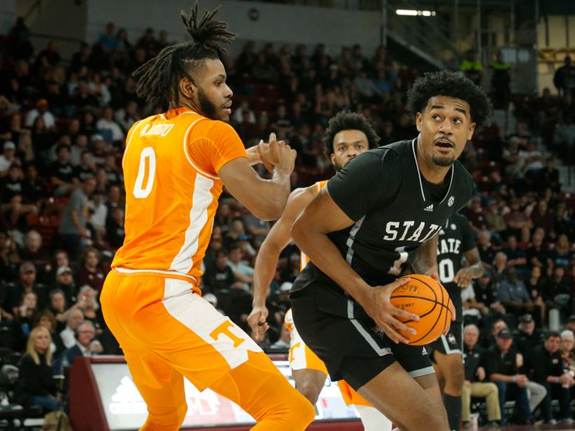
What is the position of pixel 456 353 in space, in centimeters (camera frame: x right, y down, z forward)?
(139, 114, 735)

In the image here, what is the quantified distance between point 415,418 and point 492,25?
78.4ft

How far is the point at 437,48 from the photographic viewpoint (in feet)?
81.3

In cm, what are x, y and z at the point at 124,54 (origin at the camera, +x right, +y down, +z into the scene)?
(-334, -329, 1838)

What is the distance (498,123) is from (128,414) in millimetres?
17137

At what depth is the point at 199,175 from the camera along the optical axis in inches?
153

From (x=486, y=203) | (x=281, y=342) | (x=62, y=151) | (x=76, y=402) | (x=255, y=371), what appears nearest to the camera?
(x=255, y=371)

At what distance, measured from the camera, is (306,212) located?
13.6 feet

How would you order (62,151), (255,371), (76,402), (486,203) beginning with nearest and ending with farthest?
1. (255,371)
2. (76,402)
3. (62,151)
4. (486,203)

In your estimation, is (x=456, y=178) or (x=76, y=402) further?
(x=76, y=402)

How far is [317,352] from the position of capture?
4389 mm

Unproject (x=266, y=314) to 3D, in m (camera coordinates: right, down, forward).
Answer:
(-0.12, 0.55, 4.95)

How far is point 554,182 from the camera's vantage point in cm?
1970

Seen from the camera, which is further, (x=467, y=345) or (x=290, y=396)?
(x=467, y=345)

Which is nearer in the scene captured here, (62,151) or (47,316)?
(47,316)

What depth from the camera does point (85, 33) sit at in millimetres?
20488

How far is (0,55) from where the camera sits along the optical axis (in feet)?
56.1

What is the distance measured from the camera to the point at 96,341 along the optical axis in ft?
33.4

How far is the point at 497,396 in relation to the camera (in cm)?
1189

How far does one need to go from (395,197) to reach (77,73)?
541 inches

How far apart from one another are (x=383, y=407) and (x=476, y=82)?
19.1 meters

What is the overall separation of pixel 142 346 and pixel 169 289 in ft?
0.94

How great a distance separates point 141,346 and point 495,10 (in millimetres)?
24358
